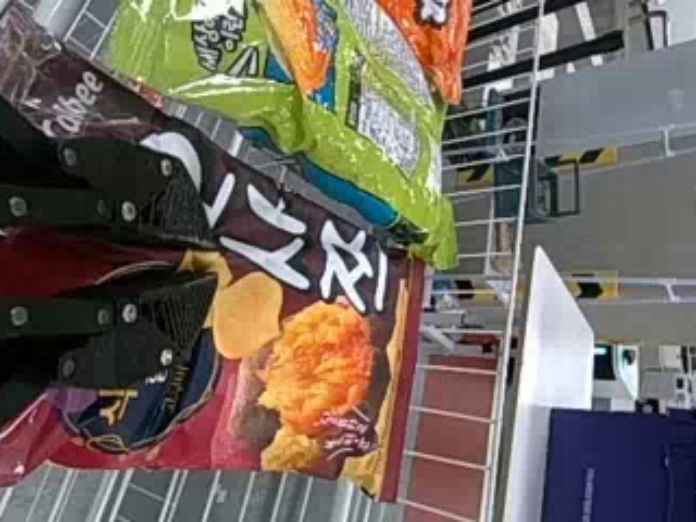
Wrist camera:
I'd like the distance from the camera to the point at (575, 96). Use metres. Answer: Approx. 2.27 m.
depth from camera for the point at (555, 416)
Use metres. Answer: Approx. 1.05 m.
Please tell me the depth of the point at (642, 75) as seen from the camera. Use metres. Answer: Approx. 2.08 m.
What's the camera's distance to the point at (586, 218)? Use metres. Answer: Approx. 2.07 m.
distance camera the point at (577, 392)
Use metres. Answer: Approx. 1.22 m.
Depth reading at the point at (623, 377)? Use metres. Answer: Approx. 2.67 m.
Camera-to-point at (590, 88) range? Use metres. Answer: Approx. 2.23 m.
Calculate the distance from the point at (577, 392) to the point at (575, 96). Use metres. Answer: Approx. 1.65 m.
